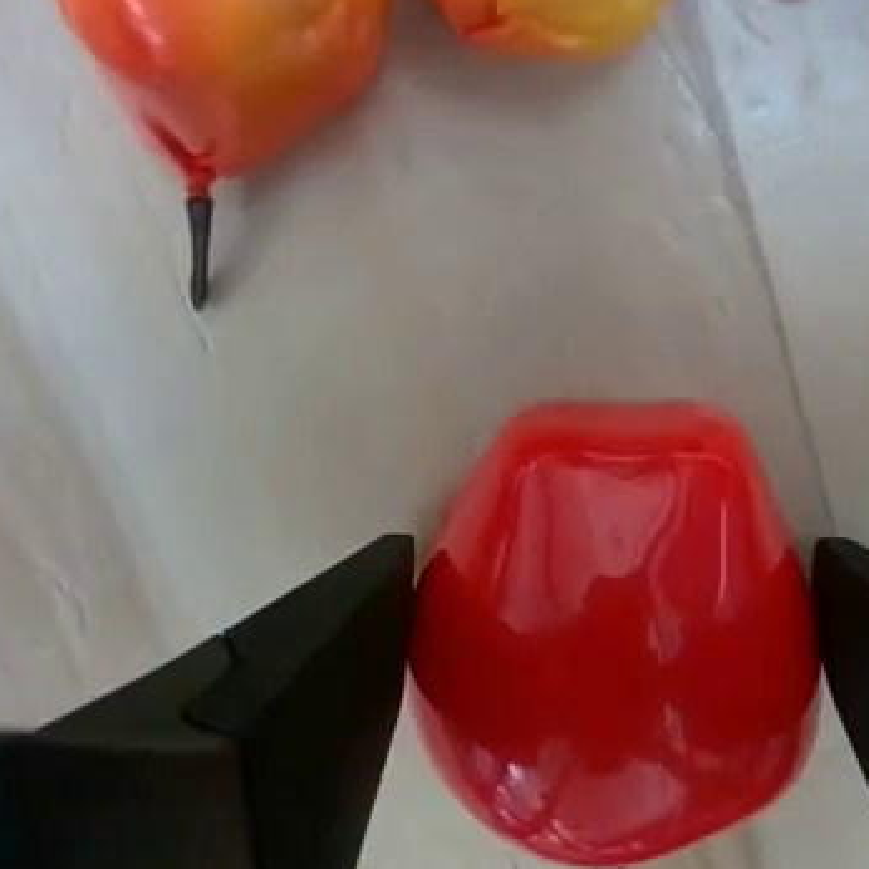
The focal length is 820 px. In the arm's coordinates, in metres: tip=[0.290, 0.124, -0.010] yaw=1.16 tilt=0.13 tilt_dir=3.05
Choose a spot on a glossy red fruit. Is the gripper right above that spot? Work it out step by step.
Glossy red fruit: pixel (614, 631)
Going straight down, the gripper lands at: (620, 571)
Error right in the image ~ -0.001 m
Error up in the image ~ 0.001 m
Image right, in the arm's axes = (cos(yaw), sin(yaw)) = (cos(1.16), sin(1.16)) = (0.399, 0.917)
Image up, in the arm's axes = (-sin(yaw), cos(yaw)) = (-0.917, 0.399)
Move = error right * image right + error up * image up = -0.001 * (0.399, 0.917) + 0.001 * (-0.917, 0.399) = (-0.001, -0.001) m
Target = tip + move = (0.290, 0.124) + (-0.001, -0.001) = (0.289, 0.123) m
Length of the move = sqrt((-0.001)**2 + (-0.001)**2) = 0.001 m
Lined up (within 0.02 m)? 0.001 < 0.02, so yes
